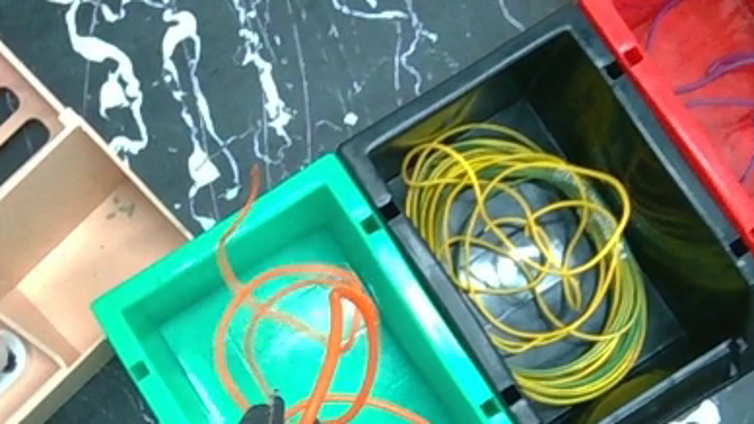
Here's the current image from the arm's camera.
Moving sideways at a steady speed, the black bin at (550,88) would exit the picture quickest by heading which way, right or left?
right
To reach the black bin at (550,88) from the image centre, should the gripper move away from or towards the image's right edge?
towards
